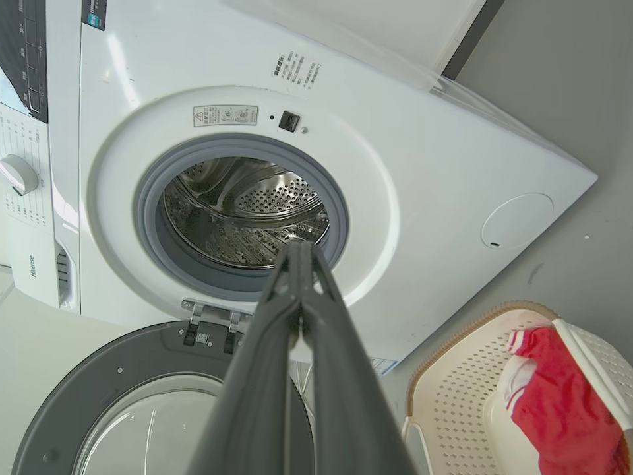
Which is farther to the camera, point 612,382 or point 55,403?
point 55,403

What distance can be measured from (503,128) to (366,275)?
0.31 m

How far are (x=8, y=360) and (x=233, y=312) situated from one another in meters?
0.91

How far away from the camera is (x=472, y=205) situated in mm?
504

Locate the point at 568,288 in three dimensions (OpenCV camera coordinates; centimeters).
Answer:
(39.3, 8.0, 53.0)

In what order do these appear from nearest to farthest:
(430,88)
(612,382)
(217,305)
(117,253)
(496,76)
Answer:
(612,382)
(430,88)
(117,253)
(217,305)
(496,76)

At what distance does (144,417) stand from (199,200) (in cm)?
53.4

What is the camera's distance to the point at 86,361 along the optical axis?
1.658ft

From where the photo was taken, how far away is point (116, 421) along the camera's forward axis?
0.49 m

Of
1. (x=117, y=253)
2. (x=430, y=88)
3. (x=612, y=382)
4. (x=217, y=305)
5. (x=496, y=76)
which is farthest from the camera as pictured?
(x=496, y=76)

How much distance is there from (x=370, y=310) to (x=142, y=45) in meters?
0.56

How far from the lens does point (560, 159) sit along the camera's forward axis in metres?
0.47

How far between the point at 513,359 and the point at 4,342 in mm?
1421

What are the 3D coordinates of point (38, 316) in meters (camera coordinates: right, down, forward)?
(-1.003, 0.288, 1.096)

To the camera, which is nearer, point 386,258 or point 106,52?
point 106,52

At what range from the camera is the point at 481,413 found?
58.0 centimetres

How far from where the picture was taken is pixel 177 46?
13.16 inches

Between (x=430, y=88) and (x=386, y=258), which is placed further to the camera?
(x=386, y=258)

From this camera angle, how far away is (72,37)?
325mm

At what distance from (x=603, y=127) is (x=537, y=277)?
0.26 m

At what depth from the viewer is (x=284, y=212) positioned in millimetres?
879

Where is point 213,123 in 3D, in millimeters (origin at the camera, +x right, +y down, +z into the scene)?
(-133, -146, 409)

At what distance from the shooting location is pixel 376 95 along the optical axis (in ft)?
1.26
